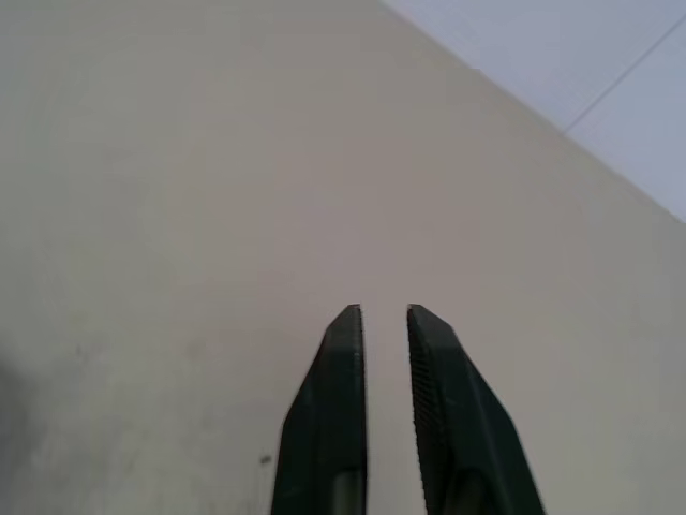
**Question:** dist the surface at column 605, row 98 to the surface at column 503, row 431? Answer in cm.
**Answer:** 57.2 centimeters

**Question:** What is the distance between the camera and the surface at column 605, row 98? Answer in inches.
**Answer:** 19.8 inches

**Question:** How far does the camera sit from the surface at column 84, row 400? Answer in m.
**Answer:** 0.164 meters

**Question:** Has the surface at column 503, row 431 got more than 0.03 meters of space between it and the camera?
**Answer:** Yes

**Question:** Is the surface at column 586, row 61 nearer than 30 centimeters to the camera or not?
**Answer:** No

